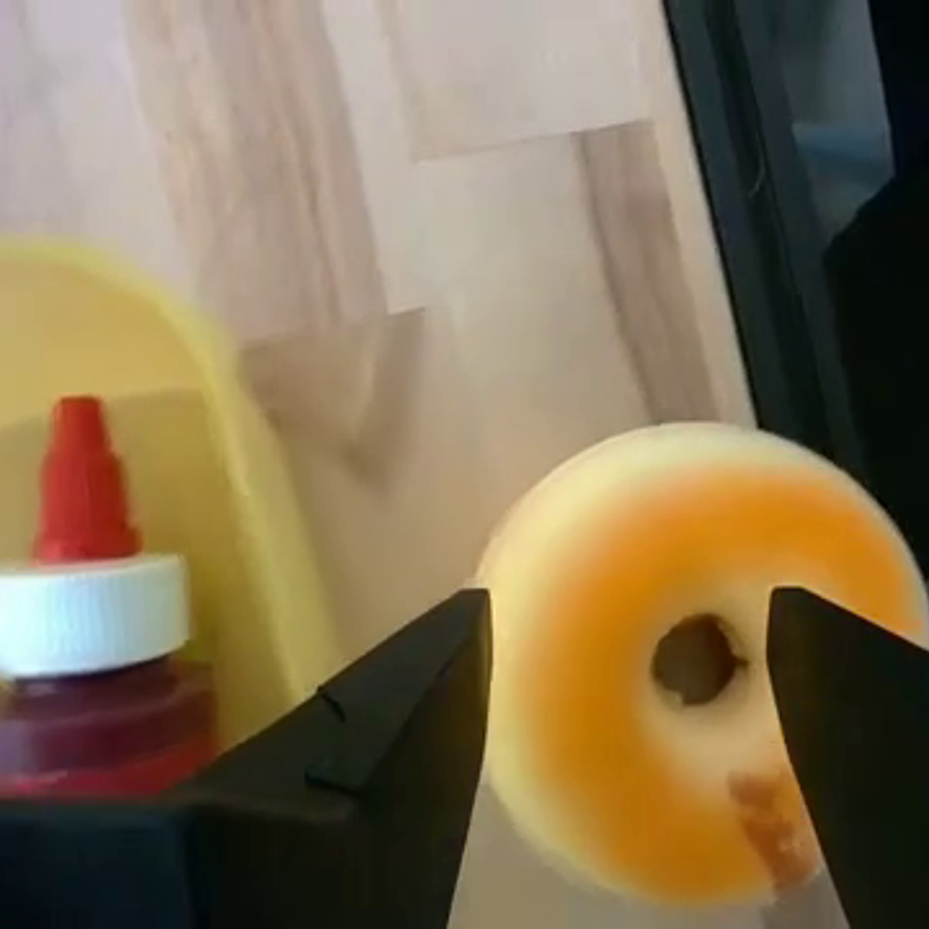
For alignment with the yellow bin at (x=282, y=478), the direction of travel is left.
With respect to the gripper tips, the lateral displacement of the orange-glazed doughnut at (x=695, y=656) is 0.5in right.
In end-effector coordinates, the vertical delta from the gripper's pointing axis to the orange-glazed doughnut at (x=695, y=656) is 0.8in down.
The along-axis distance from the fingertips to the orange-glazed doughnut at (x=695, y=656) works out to 0.9in.
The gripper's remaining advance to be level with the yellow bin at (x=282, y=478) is 1.7in.
